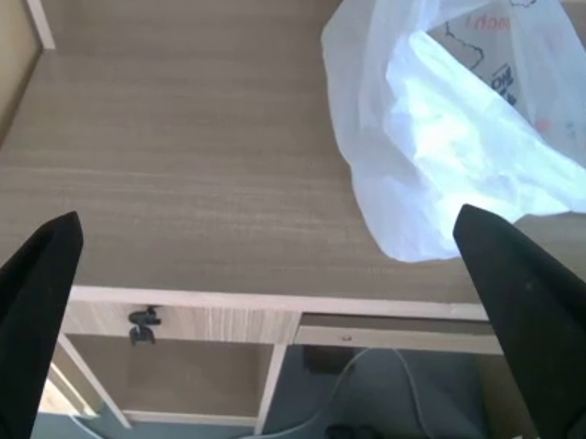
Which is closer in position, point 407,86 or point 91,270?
point 407,86

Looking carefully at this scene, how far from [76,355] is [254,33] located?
0.49 metres

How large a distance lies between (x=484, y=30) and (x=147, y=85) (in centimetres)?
37.0

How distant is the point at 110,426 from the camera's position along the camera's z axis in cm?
98.7

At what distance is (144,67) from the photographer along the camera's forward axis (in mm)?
584

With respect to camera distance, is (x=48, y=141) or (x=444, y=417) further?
(x=444, y=417)

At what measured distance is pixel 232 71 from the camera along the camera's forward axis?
0.60 meters

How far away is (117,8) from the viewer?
0.65 metres

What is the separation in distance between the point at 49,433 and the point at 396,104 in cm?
99.9

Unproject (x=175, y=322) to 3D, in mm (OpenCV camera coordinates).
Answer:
(-119, 105, 478)

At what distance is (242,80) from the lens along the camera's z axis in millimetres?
591

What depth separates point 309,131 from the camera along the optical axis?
0.55 metres

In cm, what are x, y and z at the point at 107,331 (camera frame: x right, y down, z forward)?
(-19.8, 12.1, 49.5)

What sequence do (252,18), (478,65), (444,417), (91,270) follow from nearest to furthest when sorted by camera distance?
(91,270)
(478,65)
(252,18)
(444,417)

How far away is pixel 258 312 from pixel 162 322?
0.318 feet

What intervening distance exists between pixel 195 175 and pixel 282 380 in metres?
0.74

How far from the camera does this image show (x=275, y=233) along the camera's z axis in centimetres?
46.2

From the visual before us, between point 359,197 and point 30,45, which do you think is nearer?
point 359,197

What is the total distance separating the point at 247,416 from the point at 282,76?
656 millimetres

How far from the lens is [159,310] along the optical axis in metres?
0.45

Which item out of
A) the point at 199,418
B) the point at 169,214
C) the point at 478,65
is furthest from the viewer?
the point at 199,418

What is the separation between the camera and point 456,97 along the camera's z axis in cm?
34.1

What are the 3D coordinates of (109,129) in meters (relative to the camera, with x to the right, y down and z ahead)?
(-0.200, -0.097, 0.514)
